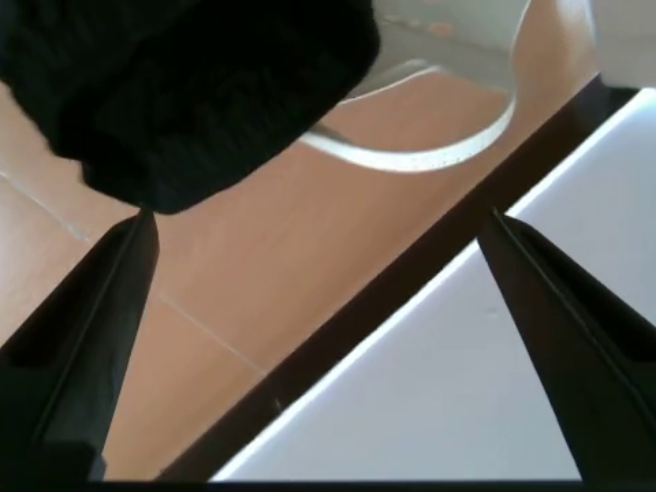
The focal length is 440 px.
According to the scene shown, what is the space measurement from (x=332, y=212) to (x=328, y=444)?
1.224 feet

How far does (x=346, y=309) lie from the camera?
81.3cm

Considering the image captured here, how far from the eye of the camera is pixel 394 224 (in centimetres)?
76.9

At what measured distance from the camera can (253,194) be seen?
25.26 inches

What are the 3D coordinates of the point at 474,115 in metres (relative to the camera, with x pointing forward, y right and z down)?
(0.729, 0.234, -0.209)

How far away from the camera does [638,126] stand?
733 mm

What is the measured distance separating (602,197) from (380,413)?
18.39 inches

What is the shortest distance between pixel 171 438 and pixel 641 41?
105.9 cm

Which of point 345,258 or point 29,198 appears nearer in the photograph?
point 29,198

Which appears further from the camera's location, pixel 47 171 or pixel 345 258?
pixel 345 258

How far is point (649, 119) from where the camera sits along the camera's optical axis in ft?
2.40

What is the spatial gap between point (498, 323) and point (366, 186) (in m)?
0.28

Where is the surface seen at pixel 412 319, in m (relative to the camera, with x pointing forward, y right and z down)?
(0.759, 0.140, 0.122)

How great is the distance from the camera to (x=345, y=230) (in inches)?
28.91

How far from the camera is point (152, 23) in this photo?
0.19m

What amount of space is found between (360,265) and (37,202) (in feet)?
1.65

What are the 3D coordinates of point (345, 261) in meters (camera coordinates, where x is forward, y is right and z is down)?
(0.767, 0.029, 0.027)

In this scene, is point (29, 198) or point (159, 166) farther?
point (29, 198)

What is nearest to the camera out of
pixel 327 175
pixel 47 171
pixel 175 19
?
pixel 175 19

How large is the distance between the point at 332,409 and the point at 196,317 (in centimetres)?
27.6

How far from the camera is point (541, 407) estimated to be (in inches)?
22.71

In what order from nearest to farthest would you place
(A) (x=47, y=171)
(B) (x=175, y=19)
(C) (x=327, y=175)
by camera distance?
(B) (x=175, y=19)
(A) (x=47, y=171)
(C) (x=327, y=175)

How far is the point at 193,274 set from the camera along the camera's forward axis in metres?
0.66
